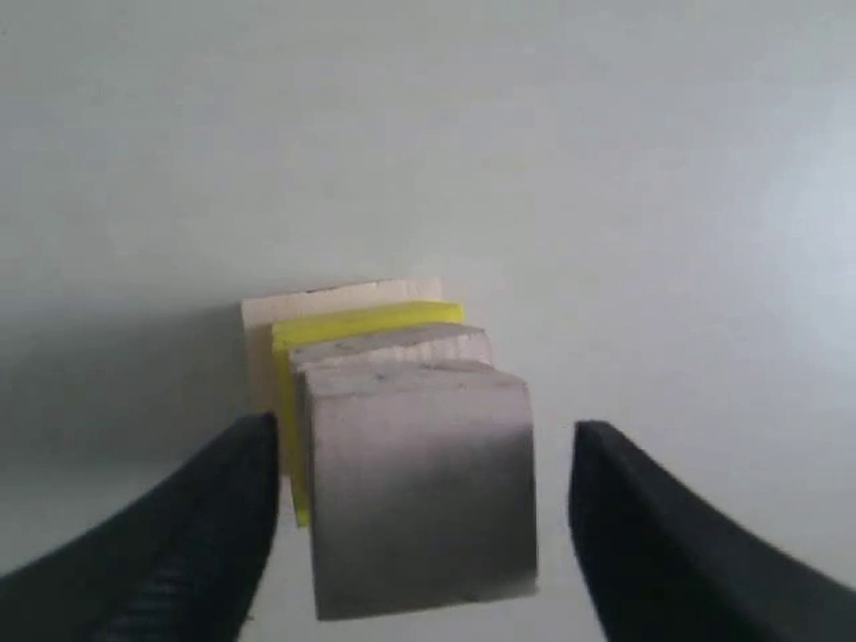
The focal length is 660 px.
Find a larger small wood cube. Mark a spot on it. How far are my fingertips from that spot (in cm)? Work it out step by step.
Where the fingertips would meet: at (434, 466), depth ~ 12.0 cm
Larger small wood cube: at (420, 458), depth ~ 11.4 cm
Ahead = object depth - fingertip depth = 11.4 - 12.0 = -0.6 cm
Right of the fingertips ~ -0.3 cm
Down from the fingertips ~ -0.3 cm
Total distance = sqrt(ahead**2 + right**2 + down**2) = sqrt((-0.6)**2 + (-0.3)**2 + (-0.3)**2) = 0.7 cm
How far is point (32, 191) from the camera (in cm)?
30.8
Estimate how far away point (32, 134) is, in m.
0.31
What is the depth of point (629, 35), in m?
0.37
